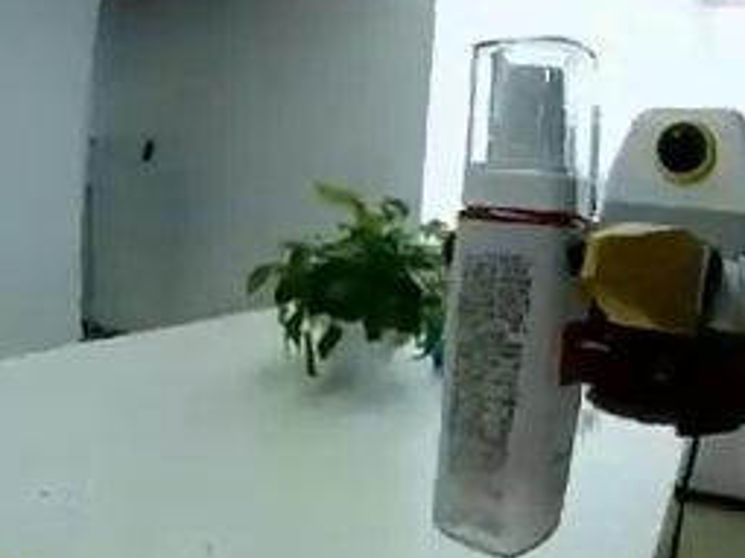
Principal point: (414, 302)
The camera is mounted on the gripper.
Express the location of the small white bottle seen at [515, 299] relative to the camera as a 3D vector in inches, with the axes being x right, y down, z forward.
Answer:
(1.0, 0.1, 5.3)
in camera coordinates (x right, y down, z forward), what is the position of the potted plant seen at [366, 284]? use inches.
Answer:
(-2.7, -0.4, 41.5)
